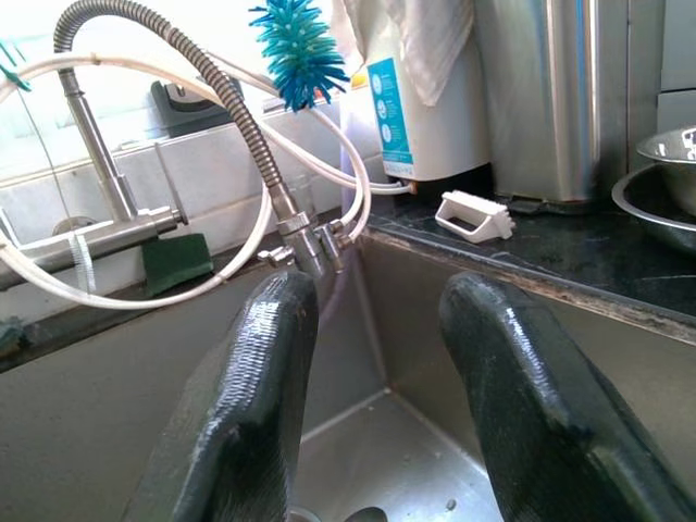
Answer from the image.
[request] Does pixel (222, 56) lie farther from the camera than the green sponge at (175, 263)?
[reply] no
[request] I need to know which of pixel (510, 258) and pixel (34, 258) is farther from the camera.
[reply] pixel (34, 258)
[request] Which is more close to camera, the coiled hose faucet at (286, 207) or pixel (39, 445)?
[reply] coiled hose faucet at (286, 207)
[request] checking depth order, the teal bottle brush at (296, 49) or pixel (481, 121) nearer the camera?
[reply] teal bottle brush at (296, 49)
[request] Tell me how far into the scene pixel (396, 191) sits, measured from the camera. Report lengths in inches.
[reply] 17.6
[request] How far off is pixel (525, 97) from whoever took this picture (inches)?
[reply] 13.2
